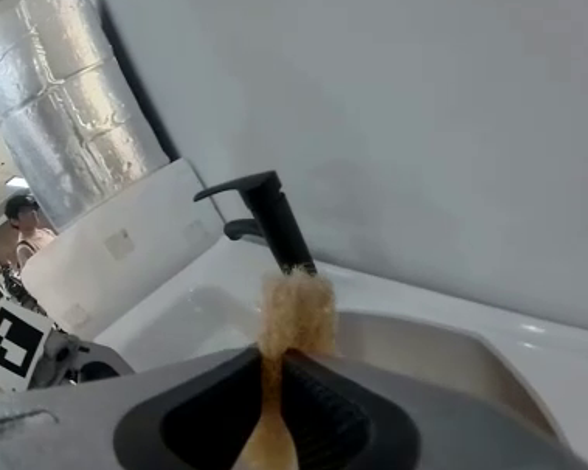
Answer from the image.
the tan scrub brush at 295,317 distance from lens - 11.2 centimeters
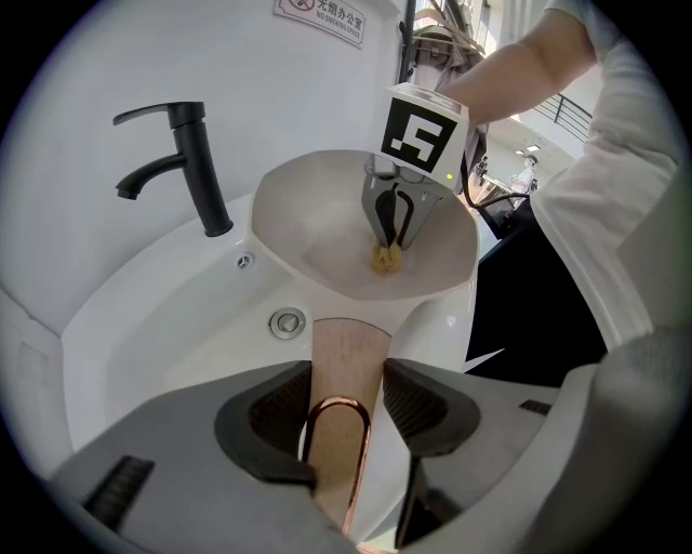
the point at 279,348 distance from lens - 23.3 centimeters
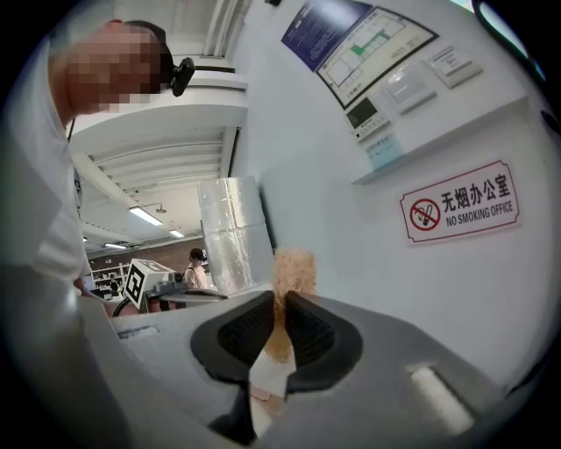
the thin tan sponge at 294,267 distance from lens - 11.0 centimeters
